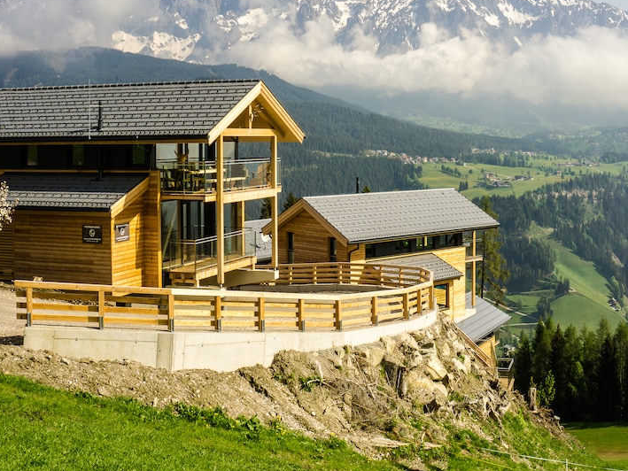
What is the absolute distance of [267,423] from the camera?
18.2 meters

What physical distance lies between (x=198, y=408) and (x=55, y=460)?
5.51 meters

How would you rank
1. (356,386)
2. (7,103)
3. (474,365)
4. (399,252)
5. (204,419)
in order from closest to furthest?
(204,419), (356,386), (474,365), (7,103), (399,252)

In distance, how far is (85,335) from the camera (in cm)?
1898

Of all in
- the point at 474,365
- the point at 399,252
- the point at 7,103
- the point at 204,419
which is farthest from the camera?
the point at 399,252

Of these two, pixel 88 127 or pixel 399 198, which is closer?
pixel 88 127

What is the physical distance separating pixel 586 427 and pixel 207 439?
61415 mm

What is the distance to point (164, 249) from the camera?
1154 inches

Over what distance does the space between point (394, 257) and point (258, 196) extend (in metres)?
10.3

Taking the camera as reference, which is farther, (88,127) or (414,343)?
(88,127)

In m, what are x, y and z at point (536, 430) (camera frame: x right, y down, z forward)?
(8.12, 7.14, 27.99)

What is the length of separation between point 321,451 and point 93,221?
13841 mm

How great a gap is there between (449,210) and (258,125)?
1455cm

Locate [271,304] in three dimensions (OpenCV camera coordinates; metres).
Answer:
(-1.16, 1.92, 21.56)

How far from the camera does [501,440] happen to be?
24.1 m

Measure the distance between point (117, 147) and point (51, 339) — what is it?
1215cm

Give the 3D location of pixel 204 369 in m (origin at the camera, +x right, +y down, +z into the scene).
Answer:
(-2.71, 3.33, 19.46)

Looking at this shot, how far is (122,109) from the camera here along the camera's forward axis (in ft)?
100

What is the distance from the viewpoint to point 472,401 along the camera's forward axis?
2444 cm

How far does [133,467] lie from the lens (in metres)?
12.8

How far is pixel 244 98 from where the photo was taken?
97.9 ft

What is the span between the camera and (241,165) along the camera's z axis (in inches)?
1256
